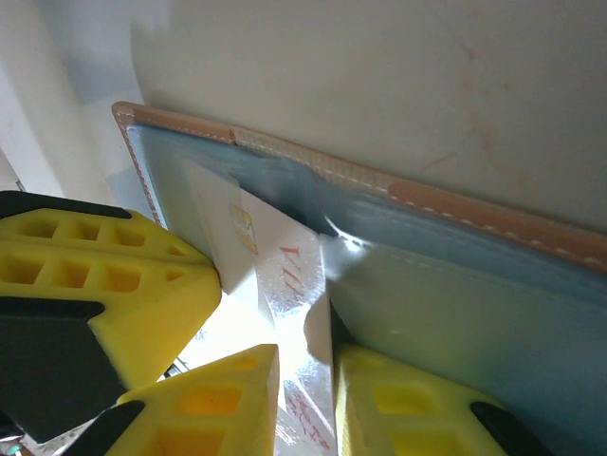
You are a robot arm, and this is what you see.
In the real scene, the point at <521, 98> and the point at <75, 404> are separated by 4.8 inches, point to point.
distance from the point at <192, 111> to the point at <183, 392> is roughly 2.7 inches
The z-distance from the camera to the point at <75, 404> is 4.0 inches.
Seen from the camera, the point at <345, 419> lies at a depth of 2.8 inches.
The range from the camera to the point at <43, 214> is 4.4 inches.
